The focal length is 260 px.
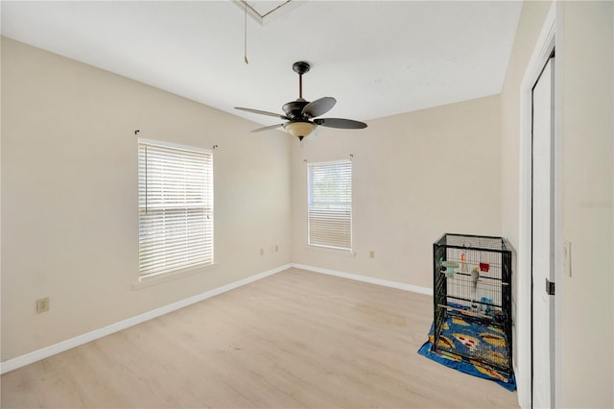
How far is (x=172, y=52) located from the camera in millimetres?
2326

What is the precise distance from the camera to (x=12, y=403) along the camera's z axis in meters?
1.80

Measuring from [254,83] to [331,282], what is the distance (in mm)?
3173

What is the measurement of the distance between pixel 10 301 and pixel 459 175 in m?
4.93

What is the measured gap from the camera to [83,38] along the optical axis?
7.03 ft

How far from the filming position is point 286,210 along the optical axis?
5.13 m

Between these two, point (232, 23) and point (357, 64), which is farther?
point (357, 64)

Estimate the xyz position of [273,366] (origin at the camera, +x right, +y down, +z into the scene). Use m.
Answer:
(-0.28, 1.38, 2.18)

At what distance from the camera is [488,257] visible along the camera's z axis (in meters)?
3.22

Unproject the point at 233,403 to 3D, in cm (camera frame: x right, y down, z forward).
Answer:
(-51, 140, 179)

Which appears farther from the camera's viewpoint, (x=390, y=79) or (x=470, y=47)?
(x=390, y=79)

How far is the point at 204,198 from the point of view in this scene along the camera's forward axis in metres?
3.68

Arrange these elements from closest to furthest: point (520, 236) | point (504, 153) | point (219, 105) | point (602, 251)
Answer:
point (602, 251)
point (520, 236)
point (504, 153)
point (219, 105)

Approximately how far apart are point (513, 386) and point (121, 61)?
4.37 meters

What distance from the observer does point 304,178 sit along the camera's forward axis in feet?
16.5

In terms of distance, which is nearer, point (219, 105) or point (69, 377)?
point (69, 377)

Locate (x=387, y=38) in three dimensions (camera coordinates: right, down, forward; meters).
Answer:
(0.67, -1.38, 2.13)

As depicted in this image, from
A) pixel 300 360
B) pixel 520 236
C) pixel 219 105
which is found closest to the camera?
pixel 520 236

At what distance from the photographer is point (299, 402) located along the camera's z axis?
180 cm

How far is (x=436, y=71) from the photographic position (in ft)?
8.80

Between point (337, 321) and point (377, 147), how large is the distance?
8.84 feet

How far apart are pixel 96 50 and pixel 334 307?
3683 millimetres

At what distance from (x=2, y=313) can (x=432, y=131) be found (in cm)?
499
